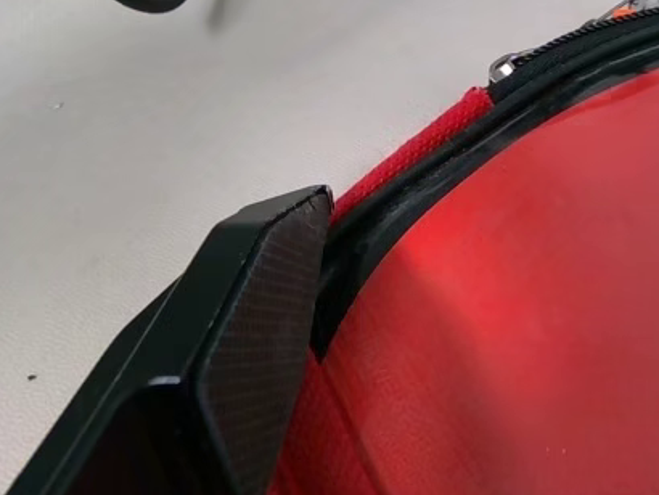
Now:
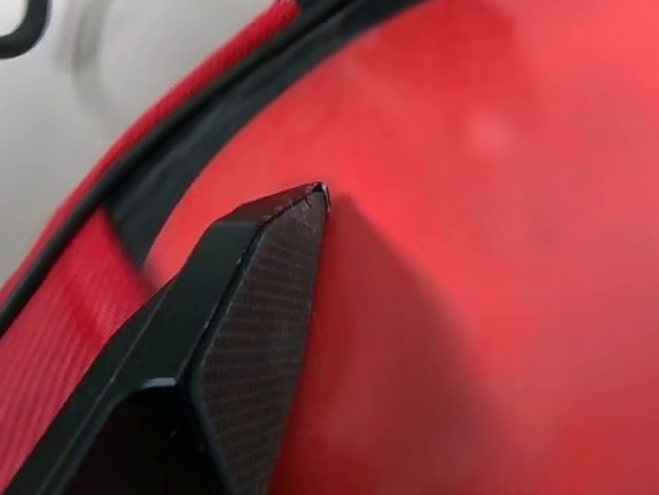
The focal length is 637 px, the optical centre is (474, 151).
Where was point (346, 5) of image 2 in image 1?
[544, 86]
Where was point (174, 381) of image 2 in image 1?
on the gripper
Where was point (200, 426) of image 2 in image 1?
on the gripper
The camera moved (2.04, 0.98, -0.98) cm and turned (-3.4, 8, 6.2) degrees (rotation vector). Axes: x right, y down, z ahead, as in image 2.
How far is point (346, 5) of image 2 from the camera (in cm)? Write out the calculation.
Match in image 1: (544, 86)
Lens distortion: small
Corrected for the turn = (544, 86) rotated by (3.4, -8, -6.2) degrees = (446, 46)
Disparity in x = 446 - 346 = 100 px
Pixels from centre = 446 - 474 = -28 px
Depth = (focal length * move right - pixels from centre * move ahead) / disparity = (637 * 2.04 - (-28) * (-0.98)) / 100 = (1299.48 - 27.44) / 100 = 1272.04 / 100 = 12.7 cm
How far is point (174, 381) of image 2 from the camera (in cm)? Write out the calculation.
Match in image 1: it moves with the camera, so can't triangulate
Depth ≈ 5.8 cm
